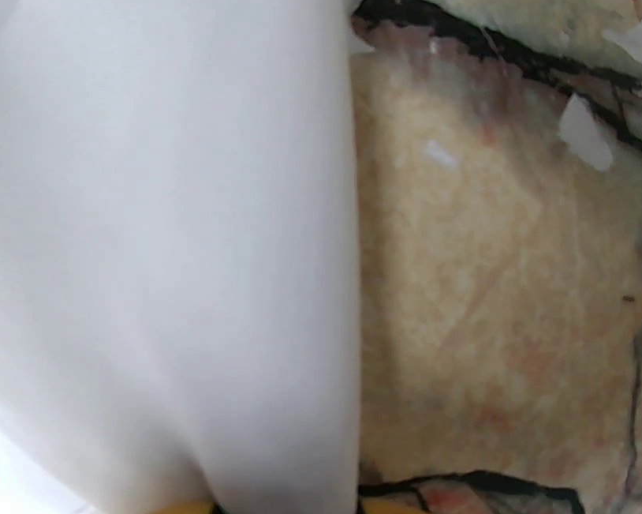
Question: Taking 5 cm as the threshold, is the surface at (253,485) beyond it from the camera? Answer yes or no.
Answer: yes

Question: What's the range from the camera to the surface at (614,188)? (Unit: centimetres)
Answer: Depth: 9.3 cm.

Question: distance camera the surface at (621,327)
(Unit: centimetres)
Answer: I'd estimate 9.6 cm.

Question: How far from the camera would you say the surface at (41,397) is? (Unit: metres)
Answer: About 0.084 m from the camera.

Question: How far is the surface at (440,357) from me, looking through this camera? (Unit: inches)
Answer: 3.7 in from the camera.

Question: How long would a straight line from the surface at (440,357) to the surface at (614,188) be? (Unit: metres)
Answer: ~0.048 m

